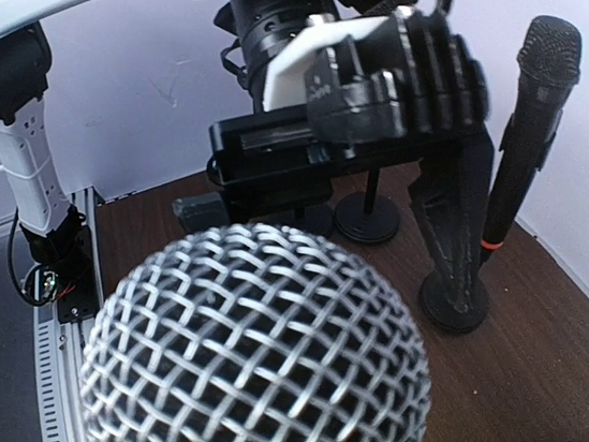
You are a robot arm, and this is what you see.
the small black microphone @ (550, 53) offset above or below gripper aim (wrist camera)	Up: 102 mm.
left or right from the fingertips to the small black microphone @ (550, 53)	Right.
the small black microphone @ (550, 53) forward offset from the fingertips along the tool axis	127 mm.
